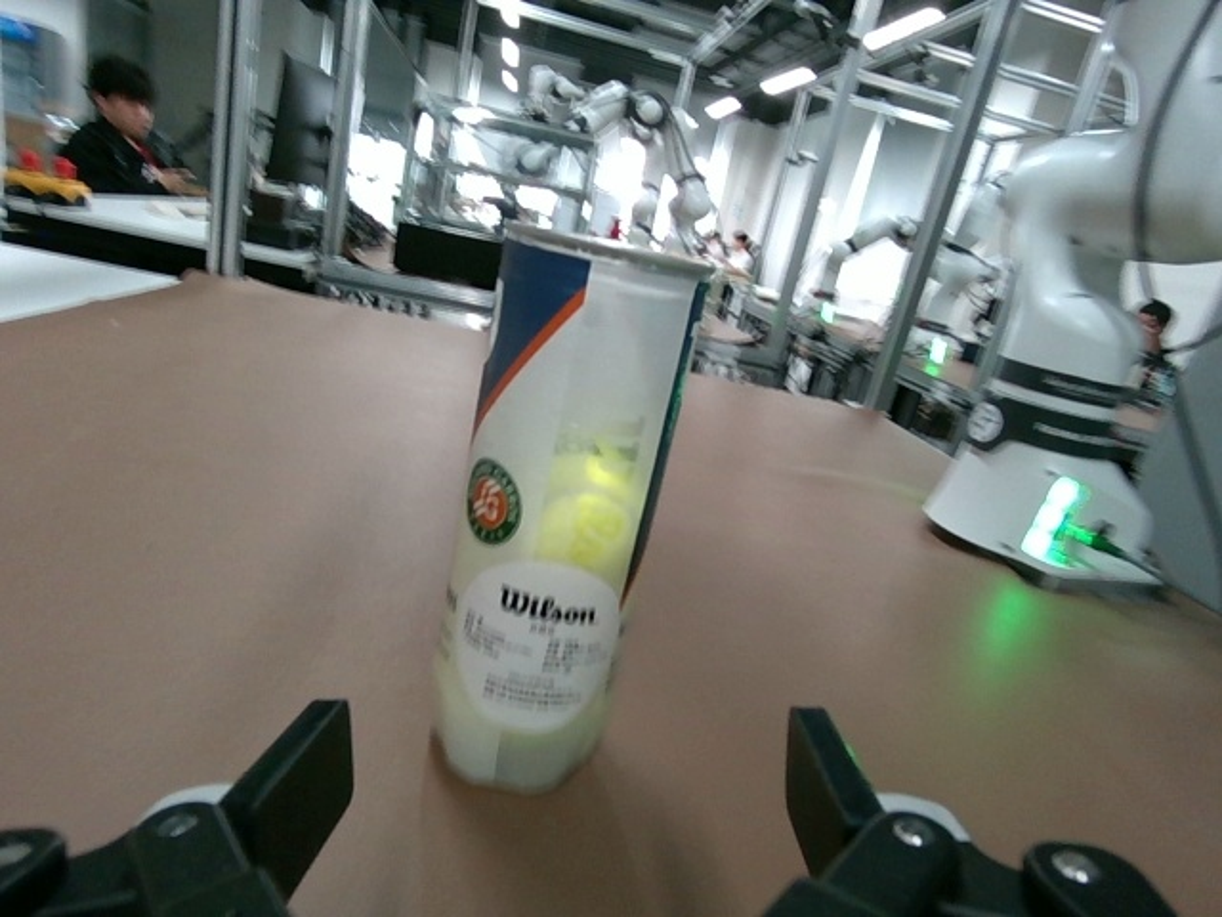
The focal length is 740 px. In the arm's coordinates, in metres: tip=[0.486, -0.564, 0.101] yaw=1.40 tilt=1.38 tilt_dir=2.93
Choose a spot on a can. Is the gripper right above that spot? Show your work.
Can: pixel (596, 319)
Spot straight below the gripper: below the image
Offset right in the image ≈ -0.013 m
Offset up in the image ≈ 0.090 m
Image right, in the arm's axes = (cos(yaw), sin(yaw)) = (cos(1.40), sin(1.40)) = (0.170, 0.985)
Image up, in the arm's axes = (-sin(yaw), cos(yaw)) = (-0.985, 0.170)
Move = offset right × image right + offset up × image up = -0.013 × (0.170, 0.985) + 0.090 × (-0.985, 0.170) = (-0.091, 0.002) m
Target = tip + move = (0.486, -0.564) + (-0.091, 0.002) = (0.395, -0.562) m
Length of the move = √((-0.091)² + 0.002²) = 0.091 m
Lined up (within 0.02 m)? 0.091 ≥ 0.02, so no
